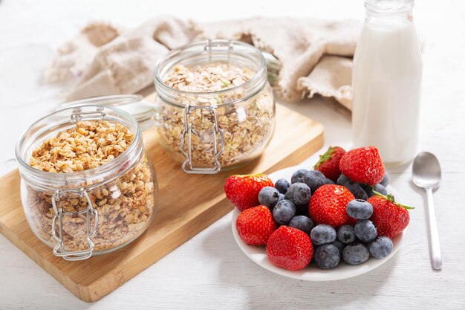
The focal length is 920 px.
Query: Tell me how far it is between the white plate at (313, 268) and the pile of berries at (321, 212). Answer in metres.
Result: 0.04
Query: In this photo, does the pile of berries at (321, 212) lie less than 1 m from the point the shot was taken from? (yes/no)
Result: yes
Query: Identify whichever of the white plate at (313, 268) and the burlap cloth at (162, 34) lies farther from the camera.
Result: burlap cloth
